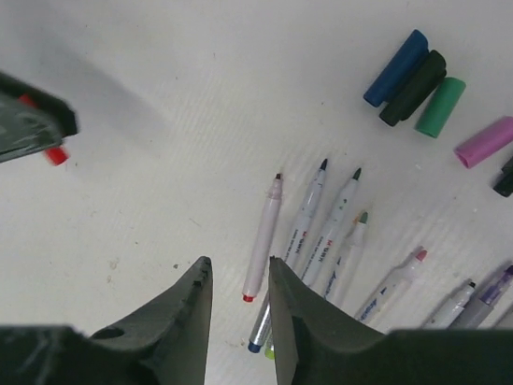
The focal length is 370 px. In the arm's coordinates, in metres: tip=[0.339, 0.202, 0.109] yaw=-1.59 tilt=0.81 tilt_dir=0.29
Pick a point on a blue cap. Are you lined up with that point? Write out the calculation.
Blue cap: at (412, 52)
Going straight down, the gripper lands at: (284, 232)
Error right in the picture ≈ 0.070 m
Error up in the picture ≈ 0.101 m
Picture right, in the arm's axes = (cos(yaw), sin(yaw)) = (cos(-1.59), sin(-1.59)) = (-0.019, -1.000)
Picture up, in the arm's axes = (-sin(yaw), cos(yaw)) = (1.000, -0.019)
Move = error right · picture right + error up · picture up = 0.070 · (-0.019, -1.000) + 0.101 · (1.000, -0.019) = (0.100, -0.072) m
New position = tip + move = (0.339, 0.202) + (0.100, -0.072) = (0.439, 0.130) m
Length of the move = √(0.100² + (-0.072)²) = 0.123 m
Lined up (within 0.02 m)? 0.123 ≥ 0.02, so no
